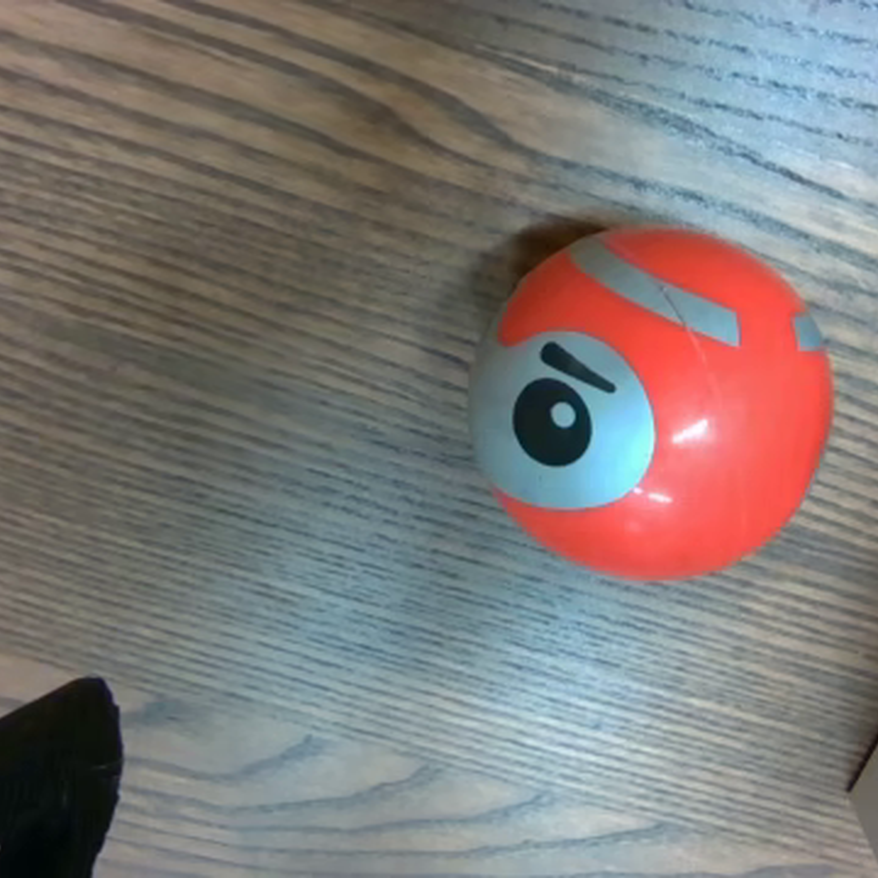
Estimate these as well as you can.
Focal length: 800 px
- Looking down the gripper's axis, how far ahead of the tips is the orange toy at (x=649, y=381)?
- 2.9 centimeters
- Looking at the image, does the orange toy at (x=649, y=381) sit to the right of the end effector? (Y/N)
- Y
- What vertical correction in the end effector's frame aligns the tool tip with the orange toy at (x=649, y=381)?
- up 3.2 centimeters
